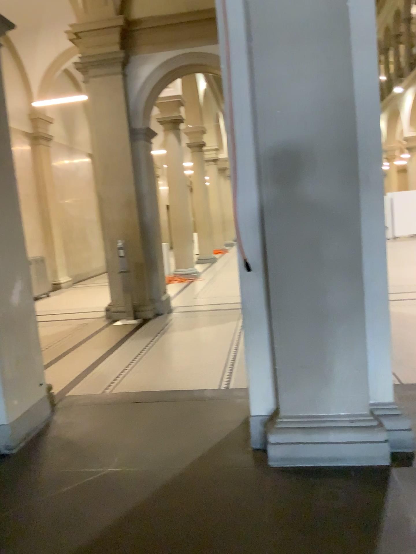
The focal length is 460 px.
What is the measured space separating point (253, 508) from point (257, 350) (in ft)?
3.04

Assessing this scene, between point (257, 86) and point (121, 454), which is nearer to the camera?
point (257, 86)

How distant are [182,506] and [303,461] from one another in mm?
791

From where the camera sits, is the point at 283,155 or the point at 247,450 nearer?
the point at 283,155

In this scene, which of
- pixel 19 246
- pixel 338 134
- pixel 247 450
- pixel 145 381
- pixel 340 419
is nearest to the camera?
pixel 338 134

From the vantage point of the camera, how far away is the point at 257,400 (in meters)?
3.07

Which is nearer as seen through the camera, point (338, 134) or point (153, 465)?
point (338, 134)

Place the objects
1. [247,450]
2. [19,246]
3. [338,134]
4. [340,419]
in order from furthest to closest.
[19,246]
[247,450]
[340,419]
[338,134]

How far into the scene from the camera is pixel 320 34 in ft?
8.49

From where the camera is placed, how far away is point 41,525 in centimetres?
245

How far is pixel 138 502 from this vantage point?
2.59 meters

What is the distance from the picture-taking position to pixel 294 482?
8.69ft

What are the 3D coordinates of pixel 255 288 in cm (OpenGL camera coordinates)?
(31, -11, -294)

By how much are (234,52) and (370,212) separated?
4.17 feet

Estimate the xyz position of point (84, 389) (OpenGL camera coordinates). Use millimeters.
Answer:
(-1174, -1137, -4418)

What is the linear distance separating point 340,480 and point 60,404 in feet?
8.39

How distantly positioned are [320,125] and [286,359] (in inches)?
55.4

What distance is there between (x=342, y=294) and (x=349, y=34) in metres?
1.49

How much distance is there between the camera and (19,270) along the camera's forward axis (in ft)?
11.7

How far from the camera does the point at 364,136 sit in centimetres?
273

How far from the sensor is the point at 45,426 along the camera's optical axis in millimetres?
3740

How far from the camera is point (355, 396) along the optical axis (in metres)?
2.86

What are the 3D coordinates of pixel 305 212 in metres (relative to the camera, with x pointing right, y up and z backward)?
(0.58, 0.35, -2.72)
